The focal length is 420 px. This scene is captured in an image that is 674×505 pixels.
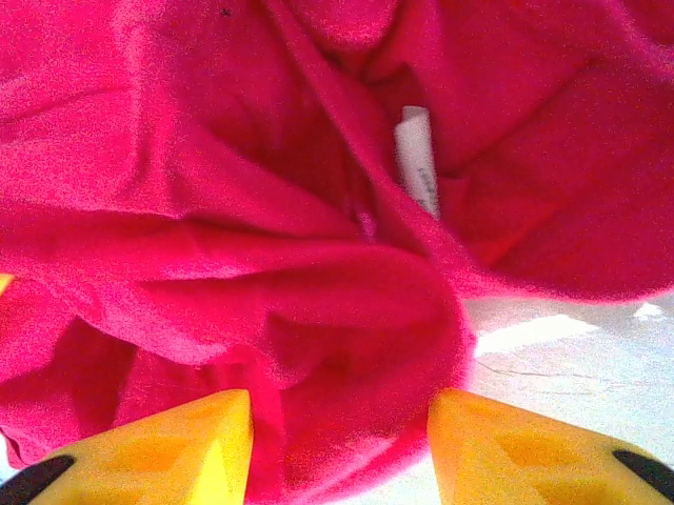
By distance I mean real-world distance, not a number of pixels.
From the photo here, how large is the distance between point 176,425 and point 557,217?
3.58 inches

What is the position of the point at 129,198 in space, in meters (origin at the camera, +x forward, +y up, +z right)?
(0.093, 0.013, -0.046)

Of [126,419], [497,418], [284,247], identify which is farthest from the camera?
[126,419]

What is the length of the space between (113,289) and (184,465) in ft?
0.194

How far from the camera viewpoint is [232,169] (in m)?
0.092

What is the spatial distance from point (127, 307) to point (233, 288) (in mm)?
30

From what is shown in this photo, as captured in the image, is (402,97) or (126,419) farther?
(126,419)

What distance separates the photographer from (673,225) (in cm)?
7.9

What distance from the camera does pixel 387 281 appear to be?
0.312 ft

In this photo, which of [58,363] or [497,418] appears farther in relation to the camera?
[58,363]

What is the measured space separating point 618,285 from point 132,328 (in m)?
0.117

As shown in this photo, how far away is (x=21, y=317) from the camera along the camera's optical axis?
0.412 feet

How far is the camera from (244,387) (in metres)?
0.118

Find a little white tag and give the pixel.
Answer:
(416, 157)

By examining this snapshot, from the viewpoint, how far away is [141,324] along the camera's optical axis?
110mm

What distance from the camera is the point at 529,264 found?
3.73 inches

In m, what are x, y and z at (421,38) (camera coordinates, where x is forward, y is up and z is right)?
(0.087, 0.046, 0.019)

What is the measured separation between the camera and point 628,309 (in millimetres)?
98
